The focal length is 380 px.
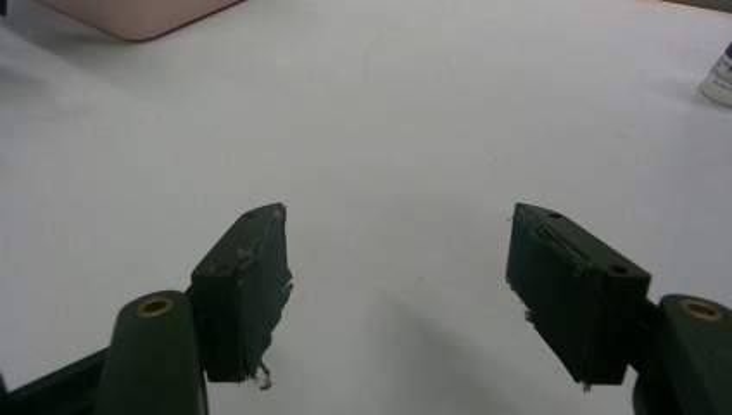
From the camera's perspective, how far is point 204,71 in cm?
25.3

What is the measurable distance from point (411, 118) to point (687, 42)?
0.750ft

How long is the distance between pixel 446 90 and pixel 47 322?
22.5 centimetres

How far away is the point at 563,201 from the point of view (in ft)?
0.568

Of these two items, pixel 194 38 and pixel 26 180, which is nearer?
pixel 26 180

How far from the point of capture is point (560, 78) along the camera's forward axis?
243mm

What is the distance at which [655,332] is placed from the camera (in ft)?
0.208

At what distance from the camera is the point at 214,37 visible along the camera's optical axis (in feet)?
0.939

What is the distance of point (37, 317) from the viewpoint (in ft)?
0.452

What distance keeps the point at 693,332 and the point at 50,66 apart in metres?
0.357

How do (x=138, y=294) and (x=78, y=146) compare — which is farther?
(x=78, y=146)

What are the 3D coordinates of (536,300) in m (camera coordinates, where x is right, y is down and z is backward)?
(0.039, 0.021, -0.086)

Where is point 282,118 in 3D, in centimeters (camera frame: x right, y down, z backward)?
(-4.8, -5.1, -21.7)

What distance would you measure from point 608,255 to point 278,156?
0.518ft

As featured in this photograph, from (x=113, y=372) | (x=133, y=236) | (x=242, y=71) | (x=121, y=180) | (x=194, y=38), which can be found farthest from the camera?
(x=194, y=38)

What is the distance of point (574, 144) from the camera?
199 mm

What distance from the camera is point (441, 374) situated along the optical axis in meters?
0.123

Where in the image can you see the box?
(137, 14)

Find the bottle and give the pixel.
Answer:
(715,82)
